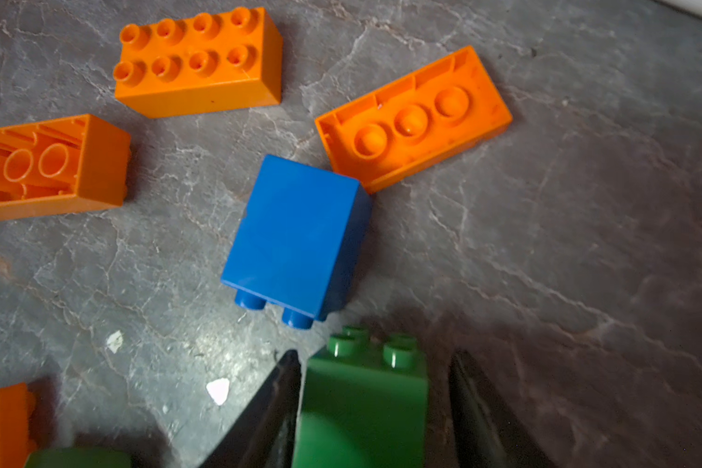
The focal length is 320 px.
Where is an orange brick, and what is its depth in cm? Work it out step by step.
Pixel: (439, 111)
Edge pixels: (331, 162), (493, 85)
Apparent span = √((493 - 331)² + (162 - 85)²) = 179 px
Physical span ≈ 6.4 cm
Distance from the camera = focal length × physical span / apparent span = 320 × 6.4 / 179 = 11.4 cm
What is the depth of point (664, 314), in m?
0.101
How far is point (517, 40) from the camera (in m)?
0.130
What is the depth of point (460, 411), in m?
0.081
